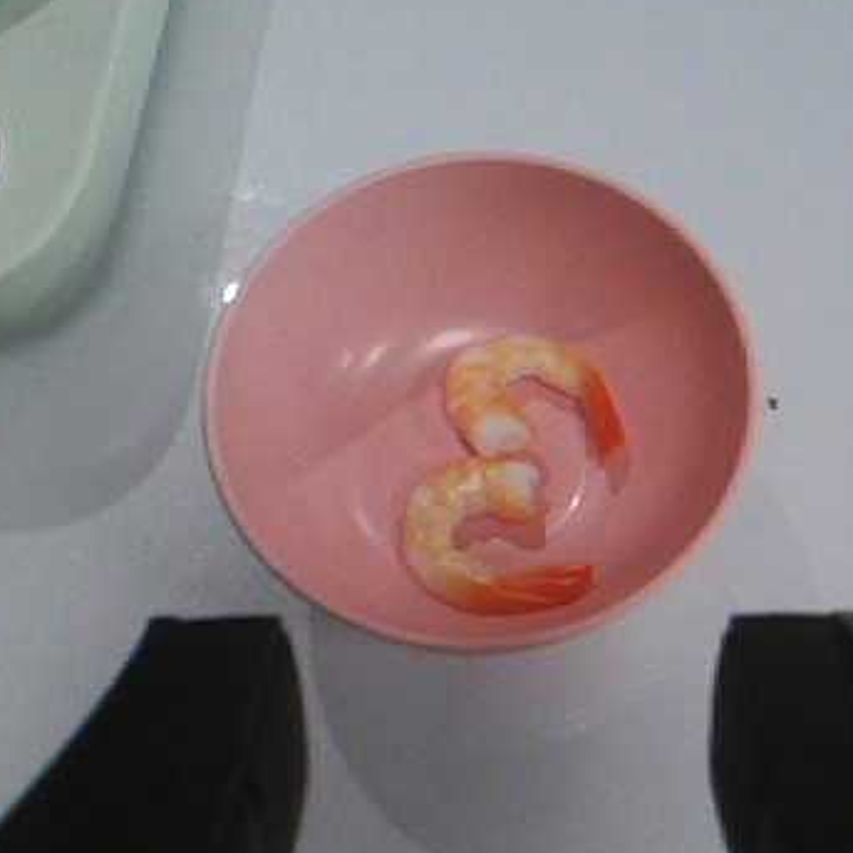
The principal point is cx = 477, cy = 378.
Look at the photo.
Find the shrimp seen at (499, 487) in the camera frame (x right, y down, z forward) and report its coordinates in mm.
Answer:
(6, 29, 328)
